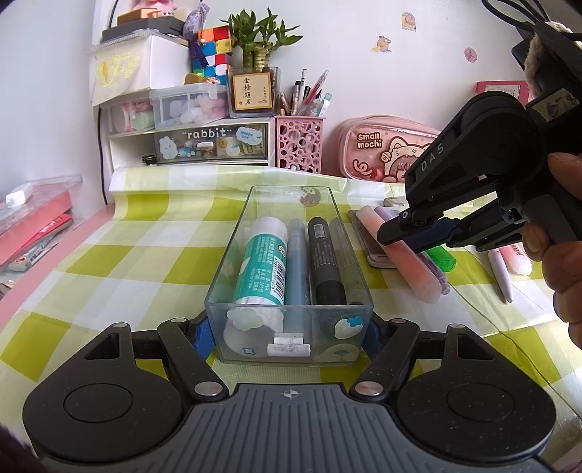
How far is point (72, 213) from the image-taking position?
1.478ft

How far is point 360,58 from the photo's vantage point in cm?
36.8

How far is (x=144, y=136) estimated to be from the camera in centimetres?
32.7

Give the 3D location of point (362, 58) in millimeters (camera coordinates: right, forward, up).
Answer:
(123, 367, 315)

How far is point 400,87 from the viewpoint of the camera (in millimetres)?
388

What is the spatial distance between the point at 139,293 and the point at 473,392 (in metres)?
0.199

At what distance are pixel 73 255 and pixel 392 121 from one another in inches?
17.42

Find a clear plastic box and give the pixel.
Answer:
(342, 233)

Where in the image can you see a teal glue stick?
(260, 264)

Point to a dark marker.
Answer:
(326, 262)

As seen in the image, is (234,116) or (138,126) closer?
(138,126)

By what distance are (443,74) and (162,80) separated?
1.508 feet

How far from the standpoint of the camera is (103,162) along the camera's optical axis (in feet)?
0.996

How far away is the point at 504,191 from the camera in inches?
4.25

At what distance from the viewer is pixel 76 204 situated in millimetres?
448

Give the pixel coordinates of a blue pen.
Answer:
(297,262)

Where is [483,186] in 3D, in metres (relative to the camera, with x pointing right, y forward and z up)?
(0.105, 0.118, 0.032)

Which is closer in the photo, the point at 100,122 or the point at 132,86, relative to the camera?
the point at 132,86

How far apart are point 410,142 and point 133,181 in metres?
0.374

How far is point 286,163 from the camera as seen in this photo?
0.408 m

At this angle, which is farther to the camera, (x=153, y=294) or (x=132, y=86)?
(x=132, y=86)
